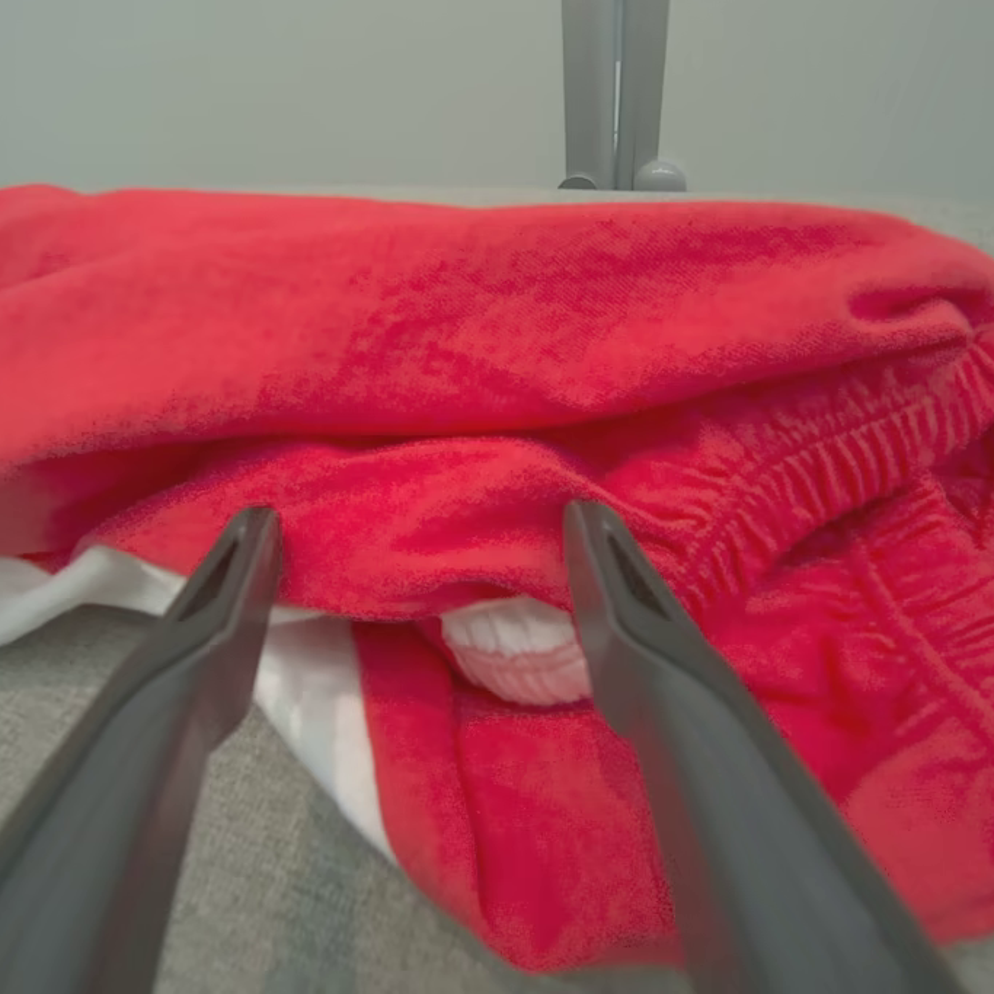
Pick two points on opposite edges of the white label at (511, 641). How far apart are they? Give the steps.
True span ≈ 1.9 cm
Edge pixels: (501, 600), (528, 705)
Apparent span = √((528 - 501)² + (705 - 600)²) = 108 px
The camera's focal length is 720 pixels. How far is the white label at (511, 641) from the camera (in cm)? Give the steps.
Depth = focal length · true span / apparent span = 720 · 1.9 / 108 = 12.7 cm
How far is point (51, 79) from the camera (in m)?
0.670
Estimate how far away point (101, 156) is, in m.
0.712
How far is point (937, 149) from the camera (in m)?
0.456
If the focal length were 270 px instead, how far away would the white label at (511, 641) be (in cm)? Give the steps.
Depth = focal length · true span / apparent span = 270 · 1.9 / 108 = 4.8 cm
